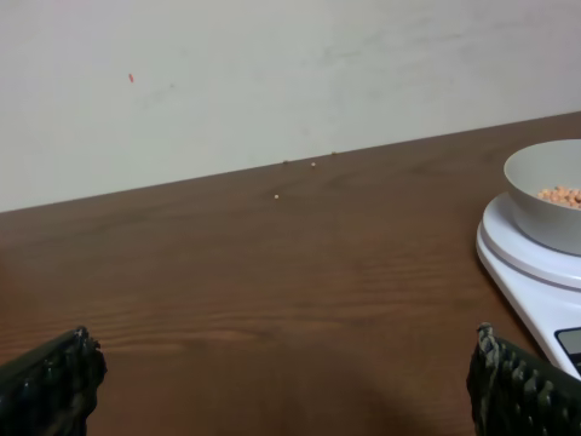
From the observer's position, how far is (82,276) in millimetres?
440

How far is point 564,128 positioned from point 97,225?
662 mm

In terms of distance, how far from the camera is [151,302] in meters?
0.380

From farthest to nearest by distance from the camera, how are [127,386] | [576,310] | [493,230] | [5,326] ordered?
[5,326] > [493,230] > [127,386] > [576,310]

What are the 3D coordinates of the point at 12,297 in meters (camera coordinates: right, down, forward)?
(-0.307, 0.088, 0.429)

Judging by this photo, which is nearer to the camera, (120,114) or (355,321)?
(355,321)

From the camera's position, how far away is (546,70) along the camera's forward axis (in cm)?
55.7

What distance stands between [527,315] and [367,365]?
114mm

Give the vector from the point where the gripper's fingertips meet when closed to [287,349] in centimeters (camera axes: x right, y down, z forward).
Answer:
(-0.1, 6.7, 20.8)

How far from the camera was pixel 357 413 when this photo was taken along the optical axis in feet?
0.819

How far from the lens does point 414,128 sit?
596 mm

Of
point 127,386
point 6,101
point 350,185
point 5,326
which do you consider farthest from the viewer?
point 6,101

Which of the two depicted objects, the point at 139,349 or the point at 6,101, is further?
the point at 6,101

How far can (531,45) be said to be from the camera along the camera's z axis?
1.773 feet

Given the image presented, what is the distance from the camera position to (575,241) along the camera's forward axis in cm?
27.0

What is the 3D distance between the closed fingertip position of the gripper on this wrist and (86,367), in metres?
0.048

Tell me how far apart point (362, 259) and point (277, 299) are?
3.59 inches

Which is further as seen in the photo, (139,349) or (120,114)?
(120,114)

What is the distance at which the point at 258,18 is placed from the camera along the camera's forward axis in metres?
0.519

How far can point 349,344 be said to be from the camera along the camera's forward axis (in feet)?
0.976

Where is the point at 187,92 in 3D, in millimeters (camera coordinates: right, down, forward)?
(-149, -180, 564)

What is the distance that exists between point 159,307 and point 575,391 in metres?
0.354

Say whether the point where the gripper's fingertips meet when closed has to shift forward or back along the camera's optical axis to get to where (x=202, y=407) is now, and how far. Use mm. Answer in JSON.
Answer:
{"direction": "forward", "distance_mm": 177}

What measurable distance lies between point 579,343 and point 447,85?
0.423 metres

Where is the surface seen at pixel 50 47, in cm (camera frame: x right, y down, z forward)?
(-32.9, -23.3, 53.2)

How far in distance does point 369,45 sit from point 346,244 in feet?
0.982

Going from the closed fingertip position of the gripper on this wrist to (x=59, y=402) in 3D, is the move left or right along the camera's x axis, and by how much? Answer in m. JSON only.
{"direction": "left", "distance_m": 0.048}
